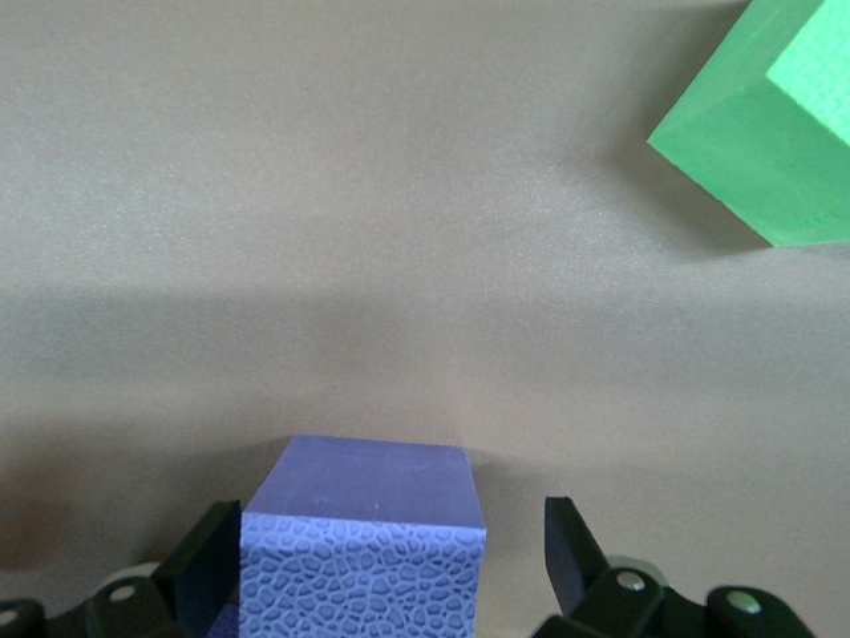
A list of the two items meant to run from left to right was accidentally written right to left. Which item heads that mistaken list, the green block seen at x=757, y=129 or the purple block seen at x=364, y=532?
Answer: the green block
Treating the image as a 2D array with row 0 at the bottom, is the green block seen at x=757, y=129 in a higher-numbered row than the purple block seen at x=364, y=532?
Answer: yes
Suppose a light puff of air blows the purple block seen at x=364, y=532 slightly toward the camera's left. Do the purple block seen at x=364, y=532 and the green block seen at x=757, y=129 end up further apart or closer together?
Answer: further apart
